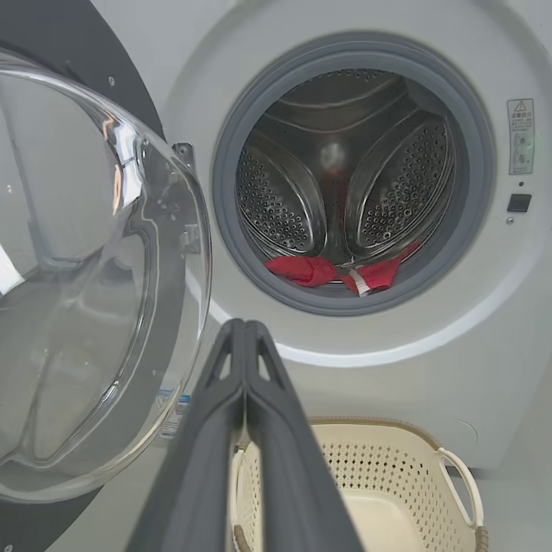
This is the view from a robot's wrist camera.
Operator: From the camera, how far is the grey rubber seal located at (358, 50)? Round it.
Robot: approx. 39 centimetres
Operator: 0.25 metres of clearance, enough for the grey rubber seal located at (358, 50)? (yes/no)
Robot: no
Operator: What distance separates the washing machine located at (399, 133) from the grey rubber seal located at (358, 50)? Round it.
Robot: approx. 38 centimetres
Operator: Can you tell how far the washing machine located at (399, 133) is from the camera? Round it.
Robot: approx. 72 centimetres
